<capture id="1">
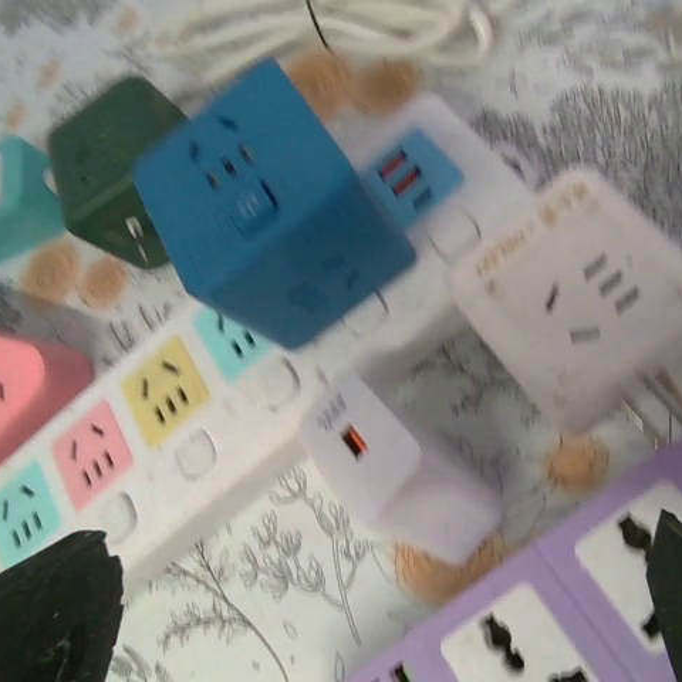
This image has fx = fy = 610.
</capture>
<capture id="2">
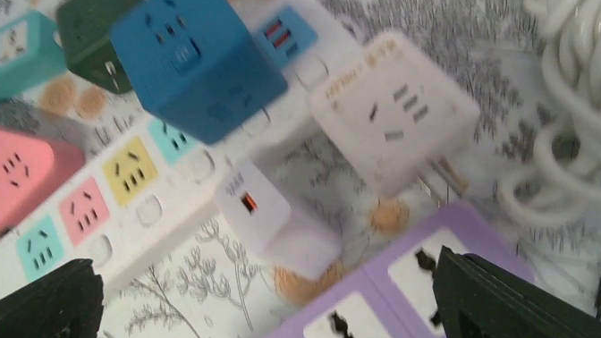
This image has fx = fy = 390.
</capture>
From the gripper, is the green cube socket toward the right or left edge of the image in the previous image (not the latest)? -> left
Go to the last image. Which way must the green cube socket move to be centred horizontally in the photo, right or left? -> right
